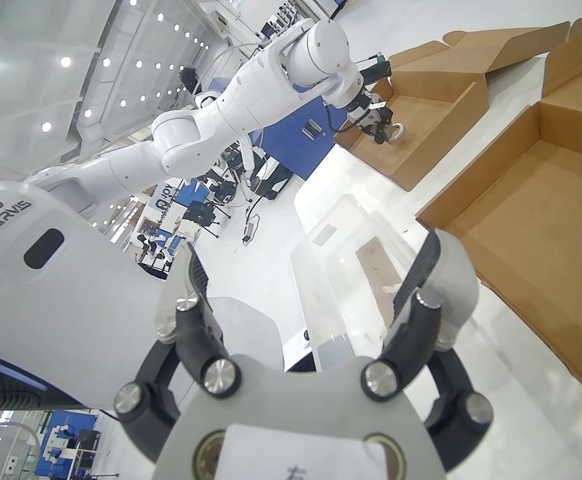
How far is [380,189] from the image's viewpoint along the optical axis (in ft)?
1.660

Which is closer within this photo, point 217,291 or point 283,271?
point 283,271

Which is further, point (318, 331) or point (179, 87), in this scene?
point (179, 87)

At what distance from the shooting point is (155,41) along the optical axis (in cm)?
487.3

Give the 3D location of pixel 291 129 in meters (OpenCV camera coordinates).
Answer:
(-0.048, -0.601, 1.300)

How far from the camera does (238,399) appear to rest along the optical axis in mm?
55

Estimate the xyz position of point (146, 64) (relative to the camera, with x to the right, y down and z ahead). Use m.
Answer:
(-3.881, -4.137, 5.069)

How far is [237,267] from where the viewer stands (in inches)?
109.80

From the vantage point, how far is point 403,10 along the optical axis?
256.3 cm

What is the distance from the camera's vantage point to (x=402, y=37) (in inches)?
89.39

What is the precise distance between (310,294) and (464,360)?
0.252m

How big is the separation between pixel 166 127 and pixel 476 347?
0.589 metres

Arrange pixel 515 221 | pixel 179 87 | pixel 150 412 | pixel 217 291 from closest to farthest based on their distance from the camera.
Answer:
1. pixel 150 412
2. pixel 515 221
3. pixel 217 291
4. pixel 179 87

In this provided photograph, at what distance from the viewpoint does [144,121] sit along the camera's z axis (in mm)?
5884

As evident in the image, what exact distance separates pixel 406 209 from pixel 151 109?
804.5cm

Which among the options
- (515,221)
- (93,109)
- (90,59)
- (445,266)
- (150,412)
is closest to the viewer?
(150,412)

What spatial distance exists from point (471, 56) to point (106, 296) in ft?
2.678

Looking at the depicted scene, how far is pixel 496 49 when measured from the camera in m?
0.405

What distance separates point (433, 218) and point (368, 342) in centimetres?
23.4

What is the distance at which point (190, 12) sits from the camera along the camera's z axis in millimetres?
5115

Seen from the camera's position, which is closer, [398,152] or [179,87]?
[398,152]

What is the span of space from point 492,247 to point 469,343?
13.4 cm

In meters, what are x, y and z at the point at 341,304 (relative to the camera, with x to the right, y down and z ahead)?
(0.087, 0.155, 0.451)
